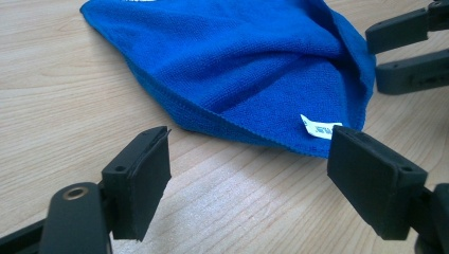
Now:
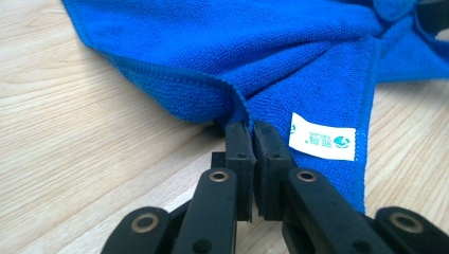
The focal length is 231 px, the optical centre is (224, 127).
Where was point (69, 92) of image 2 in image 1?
[93, 87]
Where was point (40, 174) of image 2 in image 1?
[70, 148]
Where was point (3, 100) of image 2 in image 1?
[39, 88]
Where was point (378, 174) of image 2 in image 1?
hidden
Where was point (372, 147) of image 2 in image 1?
hidden
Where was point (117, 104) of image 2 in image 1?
[133, 99]
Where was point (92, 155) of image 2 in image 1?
[112, 137]
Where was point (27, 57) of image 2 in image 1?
[58, 55]
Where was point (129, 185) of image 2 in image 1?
hidden
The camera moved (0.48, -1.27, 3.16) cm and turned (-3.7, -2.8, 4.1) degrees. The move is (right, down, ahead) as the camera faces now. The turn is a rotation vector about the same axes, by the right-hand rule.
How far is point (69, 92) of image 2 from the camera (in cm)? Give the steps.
In image 1: (93, 87)
Lens distortion: small
Corrected for the turn = (93, 87) rotated by (3.7, 2.8, -4.1) degrees = (103, 82)
Shift in x = 103 − 69 = 34 px
Pixels from centre = 103 − 224 = -121 px
Depth = (focal length × move right − pixels from centre × move ahead) ÷ shift = (231 × 0.48 − (-121) × 3.16) ÷ 34 = (110.88 − (-382.36)) ÷ 34 = 493.24 ÷ 34 = 14.5 cm
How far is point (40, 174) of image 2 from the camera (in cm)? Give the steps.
In image 1: (70, 148)
Lens distortion: small
Corrected for the turn = (70, 148) rotated by (3.7, 2.8, -4.1) degrees = (88, 143)
Shift in x = 88 − 40 = 48 px
Pixels from centre = 88 − 224 = -136 px
Depth = (focal length × move right − pixels from centre × move ahead) ÷ shift = (231 × 0.48 − (-136) × 3.16) ÷ 48 = (110.88 − (-429.76)) ÷ 48 = 540.64 ÷ 48 = 11.3 cm
